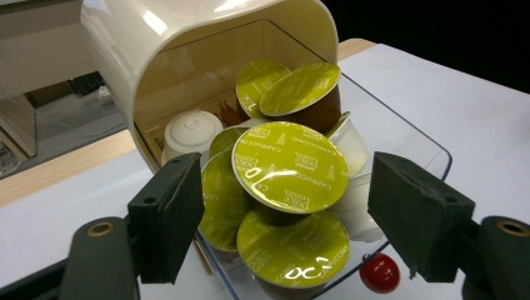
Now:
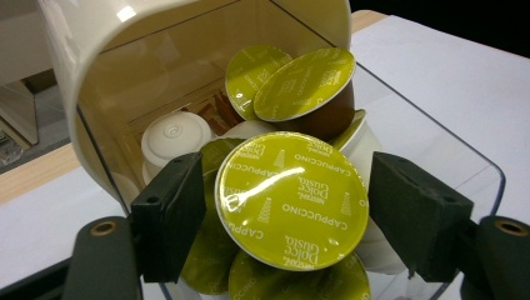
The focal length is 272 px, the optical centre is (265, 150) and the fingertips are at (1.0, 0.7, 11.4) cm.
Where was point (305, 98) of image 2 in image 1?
[301, 98]
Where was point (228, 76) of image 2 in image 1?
[238, 83]
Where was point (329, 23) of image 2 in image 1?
[321, 42]
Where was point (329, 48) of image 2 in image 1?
[321, 62]
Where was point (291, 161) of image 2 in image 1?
[290, 141]
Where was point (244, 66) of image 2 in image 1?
[251, 75]
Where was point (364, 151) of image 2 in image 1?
[349, 143]
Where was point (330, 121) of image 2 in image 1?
[321, 117]
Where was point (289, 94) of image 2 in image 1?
[288, 96]
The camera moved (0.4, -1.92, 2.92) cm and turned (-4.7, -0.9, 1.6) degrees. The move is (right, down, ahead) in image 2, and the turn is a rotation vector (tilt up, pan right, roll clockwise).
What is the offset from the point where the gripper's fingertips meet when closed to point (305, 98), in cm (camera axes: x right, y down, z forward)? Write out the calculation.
Match in image 1: (301, 98)
Lens distortion: small
With the camera's turn undone = (301, 98) rotated by (4.7, 0.9, -1.6) degrees = (304, 73)
Shift in y = 73 - 98 = -25 px
Pixels from centre = 73 - 150 = -77 px
Depth = (focal length × move down - pixels from centre × move ahead) / shift = (272 × (-1.92) - (-77) × 2.92) / (-25) = (-522.24 - (-224.84)) / (-25) = -297.4 / (-25) = 11.9 cm
Right of the camera = (x - centre x) × depth / focal length = (305 - 265) × 11.9 / 272 = 1.8 cm
Down from the camera = (y - centre y) × depth / focal length = (98 - 150) × 11.9 / 272 = -2.3 cm
Offset = (right, down, depth) - fingertips = (1.8, -2.3, 11.9) - (1.0, 0.7, 11.4) = (0.8, -3.0, 0.5) cm
Would closing now pinch that exact spot? no
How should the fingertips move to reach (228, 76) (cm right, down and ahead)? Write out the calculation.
Match in image 1: (238, 83)
Lens distortion: small
With the camera's turn undone = (238, 83) rotated by (4.7, 0.9, -1.6) degrees = (239, 60)
Shift in y = 60 - 76 = -16 px
Pixels from centre = 60 - 150 = -90 px
Depth = (focal length × move down - pixels from centre × move ahead) / shift = (272 × (-1.92) - (-90) × 2.92) / (-16) = (-522.24 - (-262.8)) / (-16) = -259.44 / (-16) = 16.2 cm
Right of the camera = (x - centre x) × depth / focal length = (228 - 265) × 16.2 / 272 = -2.2 cm
Down from the camera = (y - centre y) × depth / focal length = (76 - 150) × 16.2 / 272 = -4.4 cm
Offset = (right, down, depth) - fingertips = (-2.2, -4.4, 16.2) - (1.0, 0.7, 11.4) = (-3.2, -5.1, 4.8) cm
Would closing now pinch that exact spot? no
